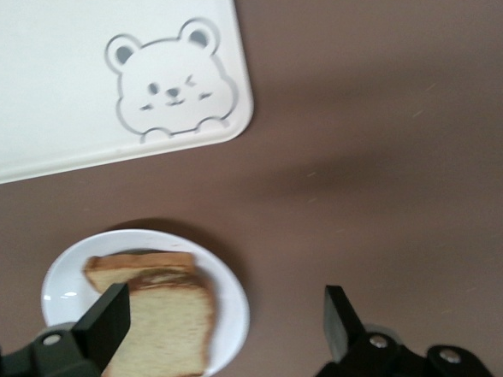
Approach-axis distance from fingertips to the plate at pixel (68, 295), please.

Something like 19.4 cm.

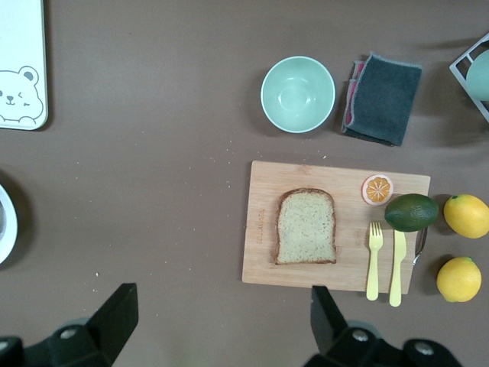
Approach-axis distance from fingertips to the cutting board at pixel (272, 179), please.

Something like 38.4 cm.

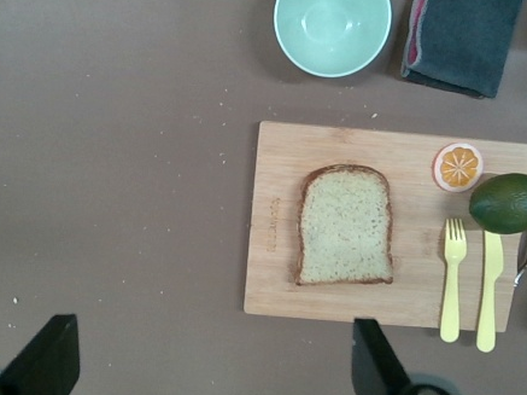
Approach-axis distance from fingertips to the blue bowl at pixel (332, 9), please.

Something like 37.3 cm.

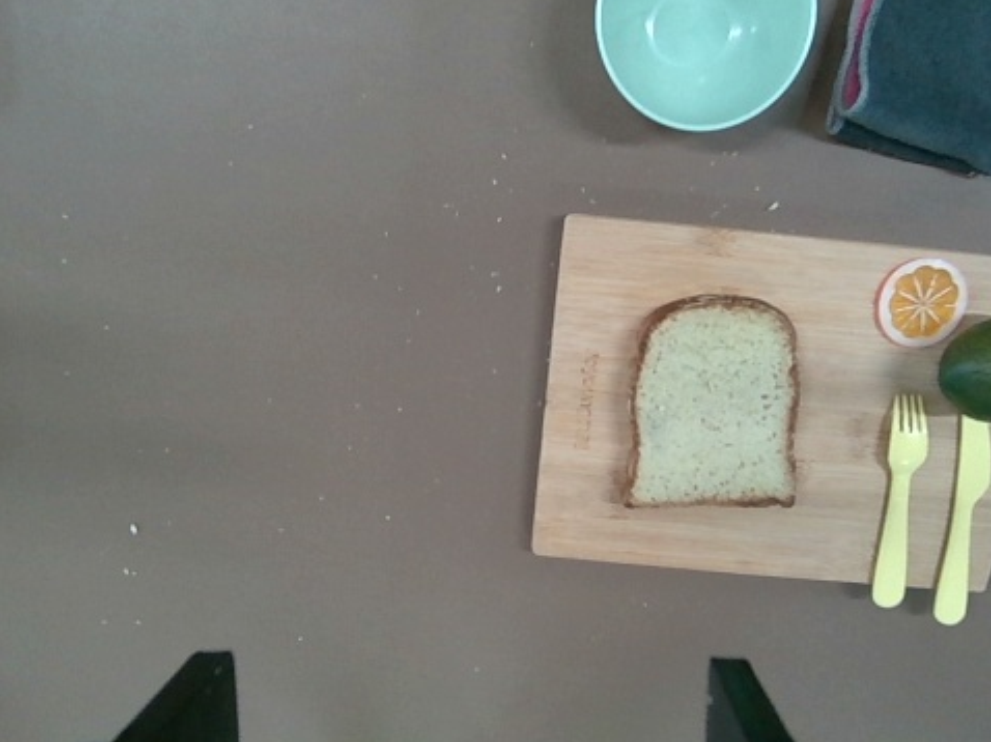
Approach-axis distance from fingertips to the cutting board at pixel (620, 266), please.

Something like 36.3 cm.

